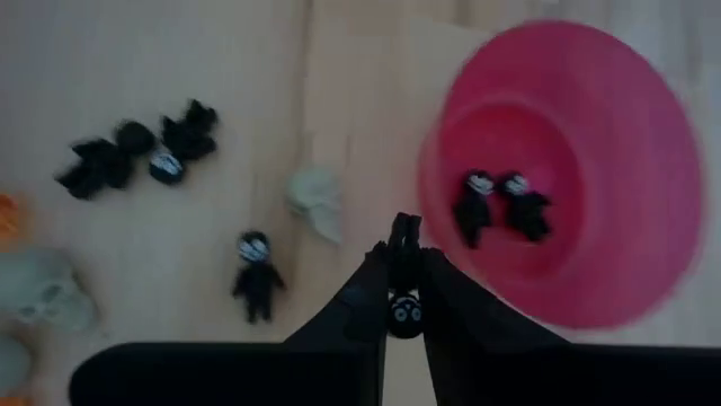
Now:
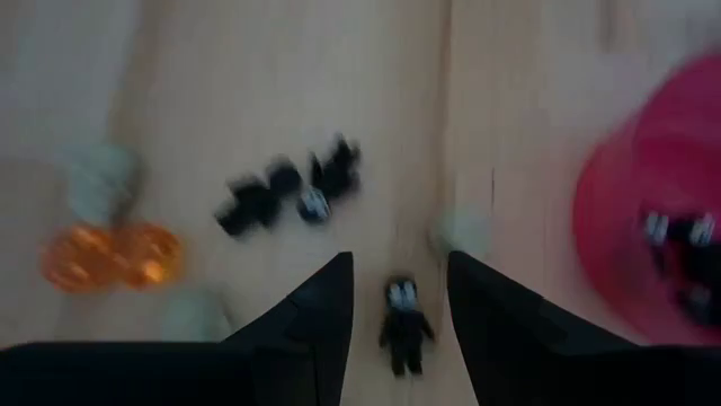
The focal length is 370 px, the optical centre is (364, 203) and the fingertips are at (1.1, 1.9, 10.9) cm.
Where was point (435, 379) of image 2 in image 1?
[285, 325]
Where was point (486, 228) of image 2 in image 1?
[340, 184]
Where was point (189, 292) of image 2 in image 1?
[29, 250]
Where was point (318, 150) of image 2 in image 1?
[171, 114]
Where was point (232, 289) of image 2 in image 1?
[81, 249]
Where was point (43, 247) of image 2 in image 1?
out of view
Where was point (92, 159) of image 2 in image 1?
out of view
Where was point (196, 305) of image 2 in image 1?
[33, 265]
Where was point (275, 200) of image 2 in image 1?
[127, 163]
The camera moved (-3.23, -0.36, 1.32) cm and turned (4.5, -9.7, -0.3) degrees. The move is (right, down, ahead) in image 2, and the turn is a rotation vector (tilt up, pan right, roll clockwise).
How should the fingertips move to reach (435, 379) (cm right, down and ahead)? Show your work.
Same point in image 1: (285, 325)
Lens distortion: small
Without the rotation = (285, 325) rotated by (-4.5, 9.7, 0.3) degrees = (347, 355)
Parallax in x = 347 − 435 = -88 px
Pixels from centre = 347 − 364 = -17 px
Depth = (focal length × move right − pixels from centre × move ahead) ÷ parallax = (370 × (-3.23) − (-17) × 1.32) ÷ (-88) = (-1195.1 − (-22.44)) ÷ (-88) = -1172.66 ÷ (-88) = 13.3 cm
Right of the camera = (x − centre x) × depth ÷ focal length = (435 − 364) × 13.3 ÷ 370 = 2.6 cm
Down from the camera = (y − centre y) × depth ÷ focal length = (379 − 203) × 13.3 ÷ 370 = 6.3 cm
Offset = (right, down, depth) − fingertips = (2.6, 6.3, 13.3) − (1.1, 1.9, 10.9) = (1.5, 4.4, 2.4) cm
Between the fingers? no
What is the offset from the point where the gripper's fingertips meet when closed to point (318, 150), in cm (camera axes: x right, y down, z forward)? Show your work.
Same point in image 1: (171, 114)
Lens distortion: small
Without the rotation = (171, 114) rotated by (-4.5, 9.7, 0.3) degrees = (247, 148)
Parallax in x = 247 − 318 = -71 px
Pixels from centre = 247 − 364 = -117 px
Depth = (focal length × move right − pixels from centre × move ahead) ÷ parallax = (370 × (-3.23) − (-117) × 1.32) ÷ (-71) = (-1195.1 − (-154.44)) ÷ (-71) = -1040.66 ÷ (-71) = 14.7 cm
Right of the camera = (x − centre x) × depth ÷ focal length = (318 − 364) × 14.7 ÷ 370 = -1.8 cm
Down from the camera = (y − centre y) × depth ÷ focal length = (150 − 203) × 14.7 ÷ 370 = -2.1 cm
Offset = (right, down, depth) − fingertips = (-1.8, -2.1, 14.7) − (1.1, 1.9, 10.9) = (-2.9, -4.0, 3.8) cm
Between the fingers? no
